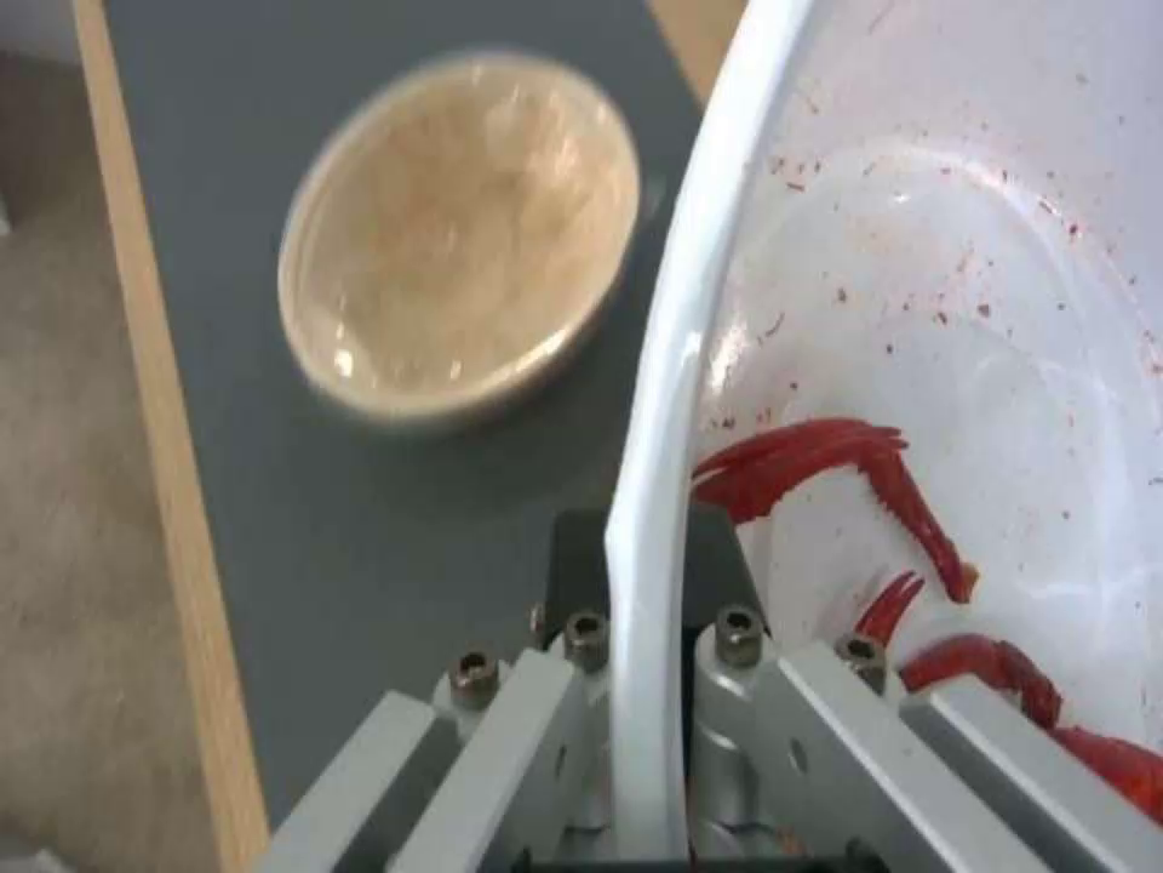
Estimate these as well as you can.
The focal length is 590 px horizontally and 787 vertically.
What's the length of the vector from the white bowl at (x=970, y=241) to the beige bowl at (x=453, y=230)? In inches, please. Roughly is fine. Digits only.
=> 11
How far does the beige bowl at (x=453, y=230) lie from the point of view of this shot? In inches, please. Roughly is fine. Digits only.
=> 14
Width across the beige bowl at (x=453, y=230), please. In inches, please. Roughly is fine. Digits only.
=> 6
